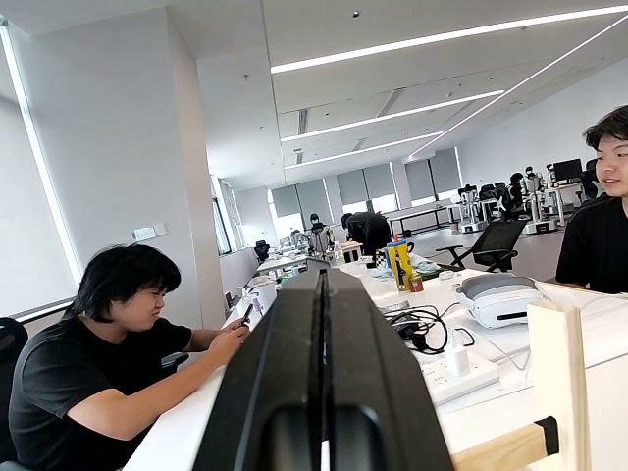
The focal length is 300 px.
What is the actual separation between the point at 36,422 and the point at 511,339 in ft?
3.801

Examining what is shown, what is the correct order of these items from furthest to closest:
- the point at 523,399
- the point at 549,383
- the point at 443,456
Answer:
the point at 523,399
the point at 549,383
the point at 443,456

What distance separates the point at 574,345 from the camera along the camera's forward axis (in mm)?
225

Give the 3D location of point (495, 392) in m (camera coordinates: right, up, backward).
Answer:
(0.296, -0.230, -0.506)

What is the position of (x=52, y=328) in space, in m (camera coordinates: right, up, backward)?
(-0.713, -0.188, -0.788)

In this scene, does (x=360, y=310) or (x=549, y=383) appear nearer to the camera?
(x=360, y=310)

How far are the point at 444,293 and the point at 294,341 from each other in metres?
1.108

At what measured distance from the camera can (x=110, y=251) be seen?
87.4cm

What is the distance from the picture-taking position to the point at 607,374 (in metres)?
0.476

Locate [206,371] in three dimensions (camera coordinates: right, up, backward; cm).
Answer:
(-31.5, -31.5, -82.3)

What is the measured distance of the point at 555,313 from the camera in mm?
235

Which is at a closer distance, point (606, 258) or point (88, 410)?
point (88, 410)

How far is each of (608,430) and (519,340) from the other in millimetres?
282

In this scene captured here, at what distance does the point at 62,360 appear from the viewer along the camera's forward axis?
2.377 ft

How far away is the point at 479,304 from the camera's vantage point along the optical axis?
0.728m

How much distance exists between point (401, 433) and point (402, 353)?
17 mm

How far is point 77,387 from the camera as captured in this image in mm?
699

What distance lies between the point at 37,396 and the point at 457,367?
937 mm

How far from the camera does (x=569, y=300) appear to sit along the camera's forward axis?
0.777 meters

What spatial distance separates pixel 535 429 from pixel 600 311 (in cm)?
64.8

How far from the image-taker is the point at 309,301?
0.257ft

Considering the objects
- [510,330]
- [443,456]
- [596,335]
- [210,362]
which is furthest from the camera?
[210,362]

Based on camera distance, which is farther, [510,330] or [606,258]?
[606,258]
